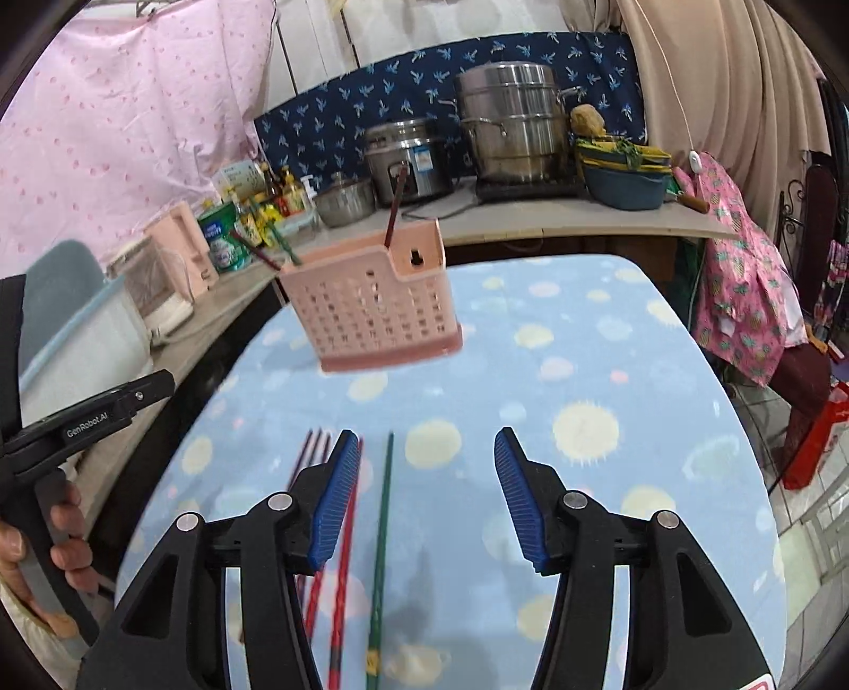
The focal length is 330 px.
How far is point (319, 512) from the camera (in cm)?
7.5
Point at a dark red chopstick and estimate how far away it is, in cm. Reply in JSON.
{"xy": [337, 633], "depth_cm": 16.8}
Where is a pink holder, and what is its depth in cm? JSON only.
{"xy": [370, 305], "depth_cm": 34.9}
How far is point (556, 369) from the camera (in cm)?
32.5
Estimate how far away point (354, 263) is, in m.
0.318
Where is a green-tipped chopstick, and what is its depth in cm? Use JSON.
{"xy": [378, 578], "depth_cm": 20.3}
